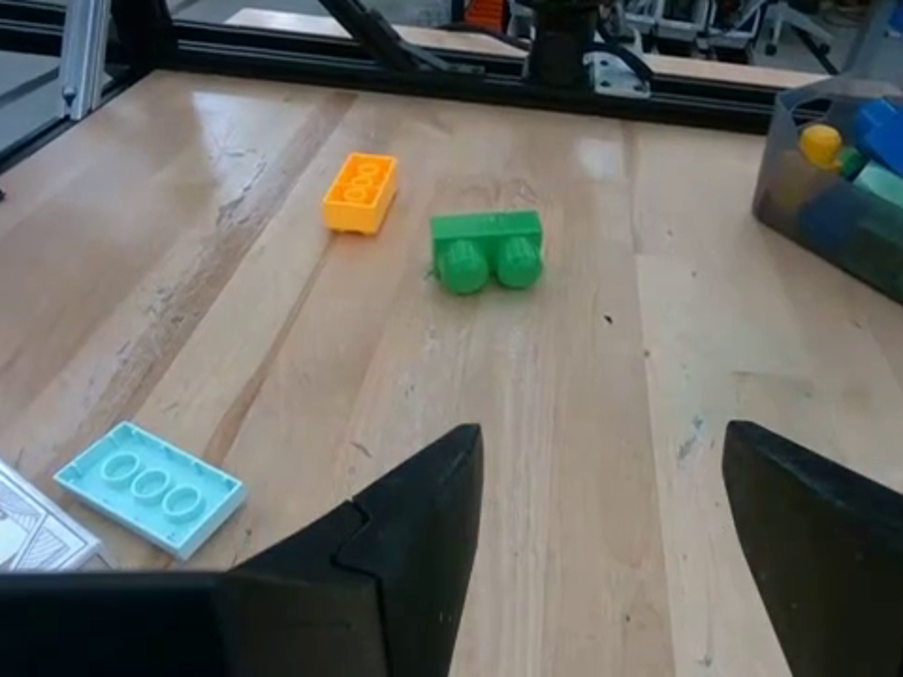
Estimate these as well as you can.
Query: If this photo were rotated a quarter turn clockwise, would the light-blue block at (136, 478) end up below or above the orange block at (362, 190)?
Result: above
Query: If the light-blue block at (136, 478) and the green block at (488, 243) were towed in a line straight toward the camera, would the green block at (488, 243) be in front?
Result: no
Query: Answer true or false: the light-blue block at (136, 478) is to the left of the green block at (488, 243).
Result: true
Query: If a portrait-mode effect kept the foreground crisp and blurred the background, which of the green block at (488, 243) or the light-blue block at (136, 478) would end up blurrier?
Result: the green block
